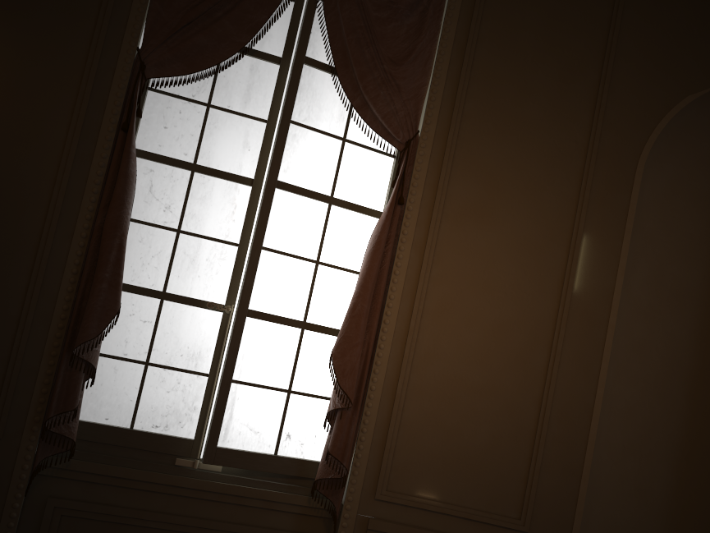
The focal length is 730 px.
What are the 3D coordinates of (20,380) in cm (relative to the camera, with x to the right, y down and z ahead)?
(-135, 46, 303)

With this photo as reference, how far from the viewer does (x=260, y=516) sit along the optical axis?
343 centimetres

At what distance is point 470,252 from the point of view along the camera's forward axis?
11.1ft

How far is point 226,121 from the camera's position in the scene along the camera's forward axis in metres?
3.59

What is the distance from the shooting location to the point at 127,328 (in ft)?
11.2

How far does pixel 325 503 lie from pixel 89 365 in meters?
1.20

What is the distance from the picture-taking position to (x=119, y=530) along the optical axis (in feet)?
10.9

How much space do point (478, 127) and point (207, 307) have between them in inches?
60.5

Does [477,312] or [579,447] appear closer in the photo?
[579,447]

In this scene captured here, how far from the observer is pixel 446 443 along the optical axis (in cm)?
325

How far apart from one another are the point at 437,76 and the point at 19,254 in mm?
1999

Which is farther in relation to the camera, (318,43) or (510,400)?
(318,43)

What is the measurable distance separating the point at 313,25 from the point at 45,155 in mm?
1376

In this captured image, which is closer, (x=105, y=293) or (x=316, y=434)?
(x=105, y=293)

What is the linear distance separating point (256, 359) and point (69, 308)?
82 cm

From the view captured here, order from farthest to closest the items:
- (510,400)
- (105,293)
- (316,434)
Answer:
(316,434), (510,400), (105,293)

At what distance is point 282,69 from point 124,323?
1427 millimetres

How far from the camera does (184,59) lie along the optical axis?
11.0 ft

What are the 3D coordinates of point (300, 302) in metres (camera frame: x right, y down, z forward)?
(-0.26, 0.17, 3.50)

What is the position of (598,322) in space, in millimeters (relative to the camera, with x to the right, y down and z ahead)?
(1099, 251, 3206)

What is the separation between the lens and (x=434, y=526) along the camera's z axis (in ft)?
10.5

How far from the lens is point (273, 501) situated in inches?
135

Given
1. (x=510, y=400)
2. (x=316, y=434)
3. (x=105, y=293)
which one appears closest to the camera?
(x=105, y=293)
